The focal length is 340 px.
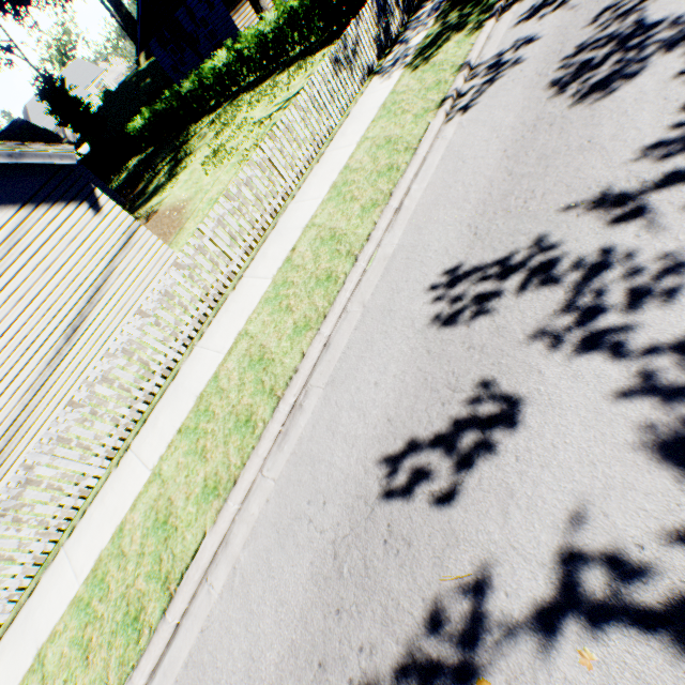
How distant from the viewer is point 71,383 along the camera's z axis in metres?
8.27

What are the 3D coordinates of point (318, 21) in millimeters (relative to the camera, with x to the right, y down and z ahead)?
(-1077, -14332, 15312)

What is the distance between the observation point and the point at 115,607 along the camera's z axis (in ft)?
14.8

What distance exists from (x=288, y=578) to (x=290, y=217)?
270 inches

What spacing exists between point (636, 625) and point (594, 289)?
2805 mm

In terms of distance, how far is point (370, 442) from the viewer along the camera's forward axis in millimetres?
3955

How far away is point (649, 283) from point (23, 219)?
35.0ft

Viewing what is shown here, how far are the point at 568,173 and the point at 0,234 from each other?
10.3m

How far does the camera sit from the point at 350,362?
4.77 meters

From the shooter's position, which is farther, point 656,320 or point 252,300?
point 252,300

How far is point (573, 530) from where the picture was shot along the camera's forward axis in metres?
2.65

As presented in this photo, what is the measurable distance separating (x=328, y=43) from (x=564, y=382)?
18402 millimetres

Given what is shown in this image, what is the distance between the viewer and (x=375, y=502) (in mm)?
3568

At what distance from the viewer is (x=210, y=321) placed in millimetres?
7262

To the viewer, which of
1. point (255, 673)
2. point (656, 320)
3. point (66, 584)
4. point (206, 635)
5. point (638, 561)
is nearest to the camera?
point (638, 561)

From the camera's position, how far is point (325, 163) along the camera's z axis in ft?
27.6

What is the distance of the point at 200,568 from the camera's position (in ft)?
13.6

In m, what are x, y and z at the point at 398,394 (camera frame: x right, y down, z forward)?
(0.67, 0.62, 4.09)

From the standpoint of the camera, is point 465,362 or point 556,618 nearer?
point 556,618

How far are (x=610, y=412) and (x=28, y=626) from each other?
8.33m

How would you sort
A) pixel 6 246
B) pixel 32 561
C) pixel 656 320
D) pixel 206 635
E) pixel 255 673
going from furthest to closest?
1. pixel 6 246
2. pixel 32 561
3. pixel 206 635
4. pixel 255 673
5. pixel 656 320

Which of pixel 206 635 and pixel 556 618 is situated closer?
pixel 556 618

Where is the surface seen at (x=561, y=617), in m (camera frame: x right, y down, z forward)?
(1.56, 1.96, 2.45)
